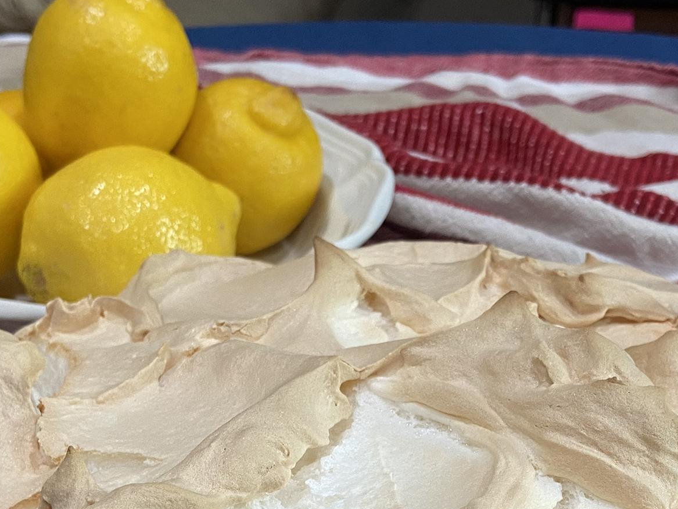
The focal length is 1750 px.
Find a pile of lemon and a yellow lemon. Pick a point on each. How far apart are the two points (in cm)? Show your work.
Pile of lemon: pixel (91, 157), depth ≈ 58.4 cm
Yellow lemon: pixel (119, 220), depth ≈ 57.2 cm
Offset across the image ≈ 2.6 cm
Depth offset = 58.4 − 57.2 = 1.2 cm
Straight-line distance = √(offset across the image² + depth offset²) = √(2.6² + 1.2²) = 2.9 cm
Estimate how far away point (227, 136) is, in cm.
62.7
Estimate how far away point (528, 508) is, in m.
0.452
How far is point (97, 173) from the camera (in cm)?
57.4
